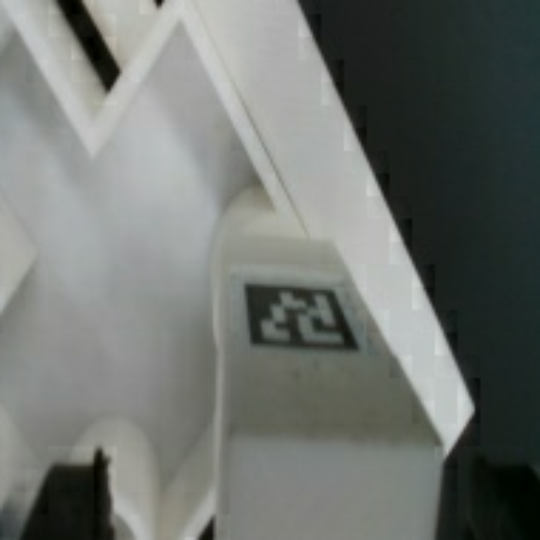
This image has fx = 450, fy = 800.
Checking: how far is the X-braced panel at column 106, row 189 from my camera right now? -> 14.5 cm
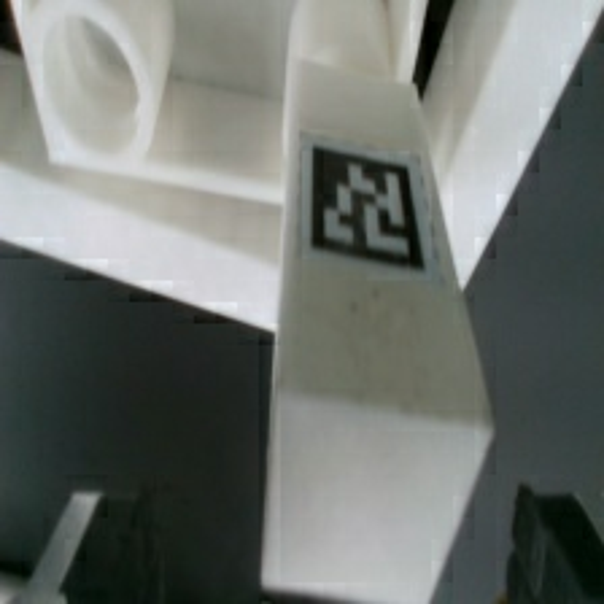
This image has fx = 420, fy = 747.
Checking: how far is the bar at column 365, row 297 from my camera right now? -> 6.8 cm
